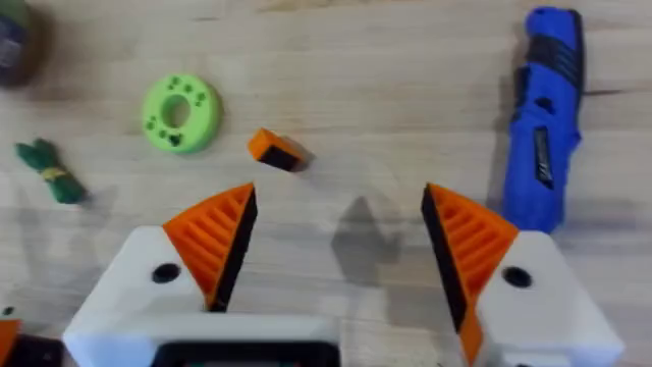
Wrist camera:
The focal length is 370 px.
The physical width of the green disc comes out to 9.0 cm.
